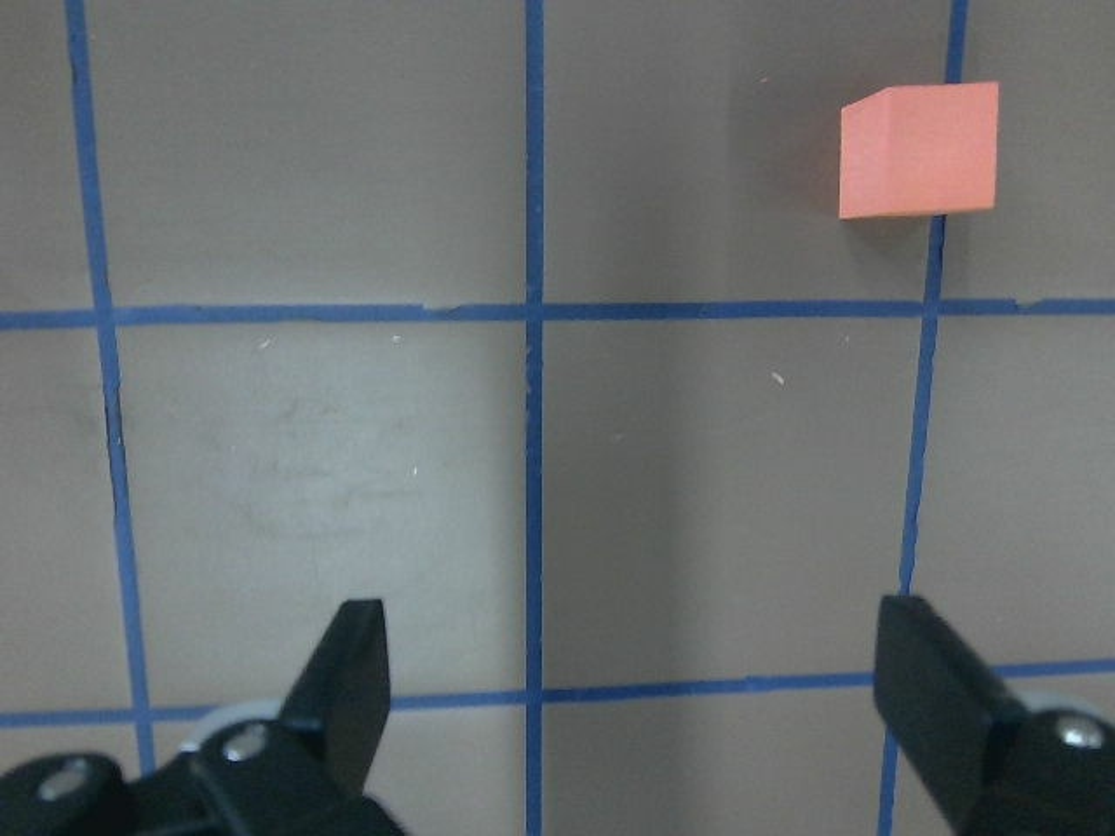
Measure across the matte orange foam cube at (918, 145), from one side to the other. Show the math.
Actual size ≈ 6.3 cm
Opposite edges: (916, 85), (921, 214)
Apparent size = √((921 - 916)² + (214 - 85)²) = 129 px
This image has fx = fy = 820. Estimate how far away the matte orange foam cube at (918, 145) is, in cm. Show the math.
Distance from the camera = focal length · actual size / apparent size = 820 · 6.3 / 129 = 40.0 cm
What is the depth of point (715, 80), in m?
0.46
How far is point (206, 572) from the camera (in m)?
0.48
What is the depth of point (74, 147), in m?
0.43
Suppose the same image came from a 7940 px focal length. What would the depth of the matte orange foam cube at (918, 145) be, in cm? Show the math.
Distance from the camera = focal length · actual size / apparent size = 7940 · 6.3 / 129 = 387.8 cm
